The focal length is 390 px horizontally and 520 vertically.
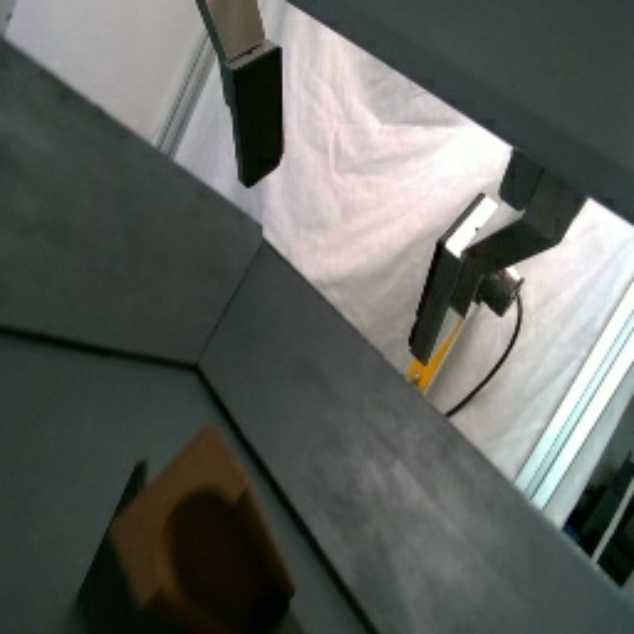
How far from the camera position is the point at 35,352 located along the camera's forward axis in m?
0.350

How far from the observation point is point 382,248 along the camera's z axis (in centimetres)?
63.4

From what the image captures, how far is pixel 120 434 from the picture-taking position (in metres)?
0.343

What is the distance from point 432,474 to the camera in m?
0.438

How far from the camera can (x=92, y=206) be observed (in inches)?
16.30

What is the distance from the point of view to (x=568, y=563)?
1.277 feet

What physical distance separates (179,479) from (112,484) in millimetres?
184

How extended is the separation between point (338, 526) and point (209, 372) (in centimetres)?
22.1

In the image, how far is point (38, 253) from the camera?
0.363 m

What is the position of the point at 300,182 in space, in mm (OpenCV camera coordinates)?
(-17, -200, 754)

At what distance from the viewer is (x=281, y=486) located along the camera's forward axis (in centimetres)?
42.3

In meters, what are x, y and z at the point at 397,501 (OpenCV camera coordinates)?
(0.095, 0.148, 0.419)

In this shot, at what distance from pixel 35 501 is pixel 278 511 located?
0.743 ft

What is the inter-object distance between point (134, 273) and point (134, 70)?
63.0 centimetres

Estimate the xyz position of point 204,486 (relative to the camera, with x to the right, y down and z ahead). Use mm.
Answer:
(-41, 49, 150)

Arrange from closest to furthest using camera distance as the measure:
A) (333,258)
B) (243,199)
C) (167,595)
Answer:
(167,595), (333,258), (243,199)

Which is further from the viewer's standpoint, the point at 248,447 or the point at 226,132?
the point at 226,132

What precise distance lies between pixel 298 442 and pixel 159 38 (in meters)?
0.831

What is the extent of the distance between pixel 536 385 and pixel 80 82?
969 millimetres

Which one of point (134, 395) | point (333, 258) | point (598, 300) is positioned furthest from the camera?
point (333, 258)

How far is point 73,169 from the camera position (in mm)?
400

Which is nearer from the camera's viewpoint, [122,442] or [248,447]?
[122,442]

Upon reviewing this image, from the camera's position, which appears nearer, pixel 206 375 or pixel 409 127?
pixel 206 375
